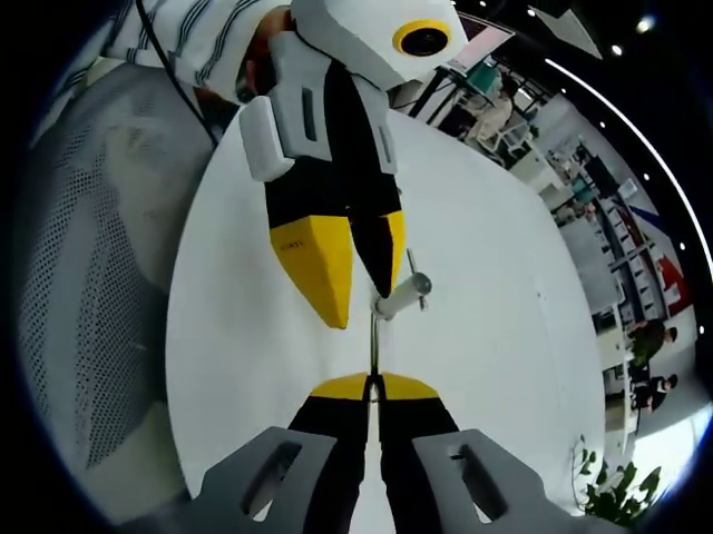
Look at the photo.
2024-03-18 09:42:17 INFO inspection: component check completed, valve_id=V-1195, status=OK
the metal pin at (407, 294) vs point (521, 215), which is further away
point (521, 215)
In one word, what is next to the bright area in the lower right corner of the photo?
Plant
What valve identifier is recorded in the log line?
The recorded valve identifier is V-1195.
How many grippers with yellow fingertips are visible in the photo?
Two grippers with yellow fingertips are visible.
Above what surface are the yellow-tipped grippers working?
A white tabletop
